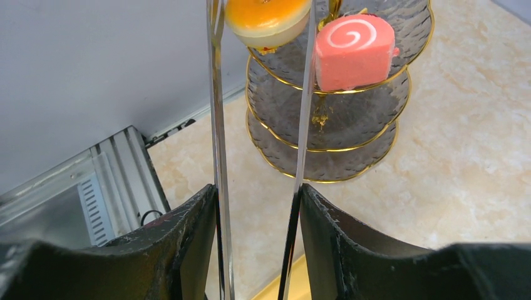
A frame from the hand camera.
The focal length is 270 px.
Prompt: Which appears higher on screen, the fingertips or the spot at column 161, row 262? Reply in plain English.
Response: The fingertips are higher in the camera image.

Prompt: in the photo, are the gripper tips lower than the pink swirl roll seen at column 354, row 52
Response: Yes.

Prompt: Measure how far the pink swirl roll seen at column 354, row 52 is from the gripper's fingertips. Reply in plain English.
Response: Approximately 0.120 m.

